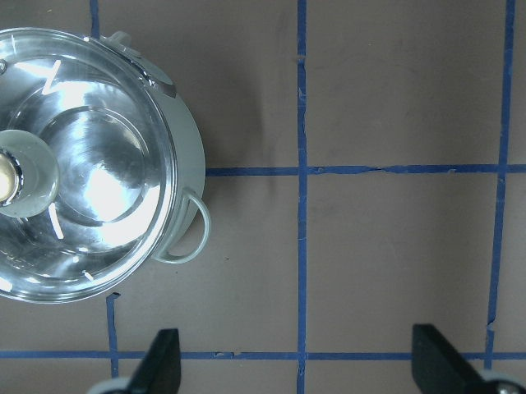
<question>Should the hand be moved left or right to match up with the lid at pixel <71, 93>? Tell me briefly.</question>
<answer>Left, judging by the image.</answer>
<question>How far does the hand need to go straight ahead to be even with the lid at pixel <71, 93>, in m? Tell me briefly.</question>
<answer>About 0.244 metres along the axis.</answer>
